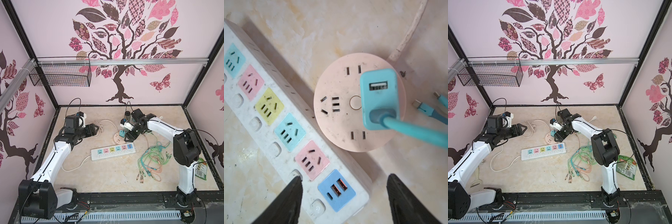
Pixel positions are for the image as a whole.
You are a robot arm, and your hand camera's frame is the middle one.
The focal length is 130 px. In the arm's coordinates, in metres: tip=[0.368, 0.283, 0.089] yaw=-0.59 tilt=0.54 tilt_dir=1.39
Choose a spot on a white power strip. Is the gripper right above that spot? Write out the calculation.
White power strip: at (266, 111)
Spot straight below the gripper: (356, 151)
Gap right in the picture: about -0.113 m
Gap up in the picture: about 0.050 m
Picture right, in the arm's axes = (cos(yaw), sin(yaw)) = (cos(-0.59), sin(-0.59)) = (0.831, -0.556)
Picture up, in the arm's axes = (-sin(yaw), cos(yaw)) = (0.556, 0.831)
Move = gap right * picture right + gap up * picture up = -0.113 * (0.831, -0.556) + 0.050 * (0.556, 0.831) = (-0.066, 0.104) m
Target = tip + move = (0.368, 0.283) + (-0.066, 0.104) = (0.302, 0.387) m
Length of the move = sqrt((-0.066)^2 + 0.104^2) = 0.123 m
Lined up (within 0.02 m)? 0.123 >= 0.02, so no
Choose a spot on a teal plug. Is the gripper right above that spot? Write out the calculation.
Teal plug: at (379, 99)
Spot straight below the gripper: (356, 151)
Gap right in the picture: about 0.027 m
Gap up in the picture: about 0.057 m
Picture right, in the arm's axes = (cos(yaw), sin(yaw)) = (cos(-0.59), sin(-0.59)) = (0.831, -0.556)
Picture up, in the arm's axes = (-sin(yaw), cos(yaw)) = (0.556, 0.831)
Move = gap right * picture right + gap up * picture up = 0.027 * (0.831, -0.556) + 0.057 * (0.556, 0.831) = (0.054, 0.032) m
Target = tip + move = (0.368, 0.283) + (0.054, 0.032) = (0.422, 0.315) m
Length of the move = sqrt(0.054^2 + 0.032^2) = 0.063 m
Lined up (within 0.02 m)? 0.063 >= 0.02, so no
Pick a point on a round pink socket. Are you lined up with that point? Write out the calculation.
Round pink socket: at (341, 118)
Spot straight below the gripper: (356, 151)
Gap right in the picture: about -0.013 m
Gap up in the picture: about 0.042 m
Picture right, in the arm's axes = (cos(yaw), sin(yaw)) = (cos(-0.59), sin(-0.59)) = (0.831, -0.556)
Picture up, in the arm's axes = (-sin(yaw), cos(yaw)) = (0.556, 0.831)
Move = gap right * picture right + gap up * picture up = -0.013 * (0.831, -0.556) + 0.042 * (0.556, 0.831) = (0.013, 0.042) m
Target = tip + move = (0.368, 0.283) + (0.013, 0.042) = (0.381, 0.325) m
Length of the move = sqrt(0.013^2 + 0.042^2) = 0.044 m
Lined up (within 0.02 m)? 0.044 >= 0.02, so no
